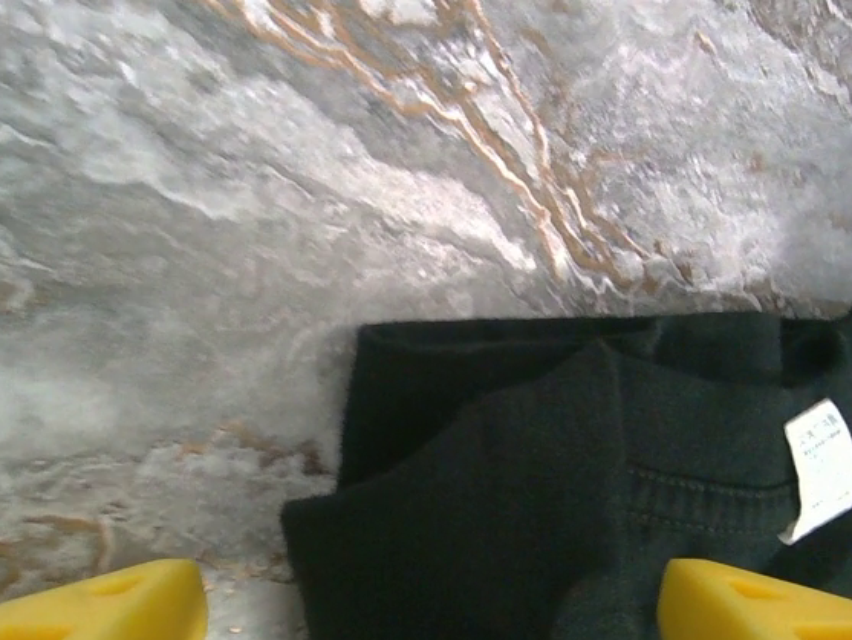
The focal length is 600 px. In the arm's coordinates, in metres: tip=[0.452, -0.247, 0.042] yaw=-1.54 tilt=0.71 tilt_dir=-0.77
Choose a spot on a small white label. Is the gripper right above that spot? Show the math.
Small white label: pixel (822, 467)
Where the gripper would land: (425, 590)
Gap right in the image ~ 0.093 m
Gap up in the image ~ 0.014 m
Image right, in the arm's axes = (cos(yaw), sin(yaw)) = (cos(-1.54), sin(-1.54)) = (0.031, -1.000)
Image up, in the arm's axes = (-sin(yaw), cos(yaw)) = (1.000, 0.031)
Move = gap right * image right + gap up * image up = 0.093 * (0.031, -1.000) + 0.014 * (1.000, 0.031) = (0.017, -0.093) m
Goal = tip + move = (0.452, -0.247) + (0.017, -0.093) = (0.469, -0.340) m
Length of the move = sqrt(0.017**2 + (-0.093)**2) = 0.095 m
Lined up (within 0.02 m)? 0.095 >= 0.02, so no
